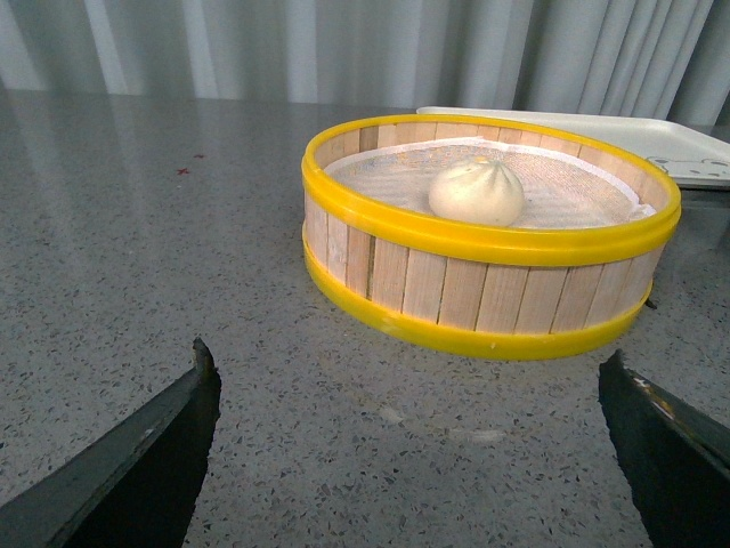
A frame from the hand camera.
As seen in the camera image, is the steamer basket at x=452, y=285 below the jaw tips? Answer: no
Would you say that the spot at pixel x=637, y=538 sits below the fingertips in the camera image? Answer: yes
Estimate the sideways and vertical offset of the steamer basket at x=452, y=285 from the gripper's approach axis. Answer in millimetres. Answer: right 30 millimeters; down 34 millimeters
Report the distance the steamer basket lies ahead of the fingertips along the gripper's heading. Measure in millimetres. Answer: 97 millimeters
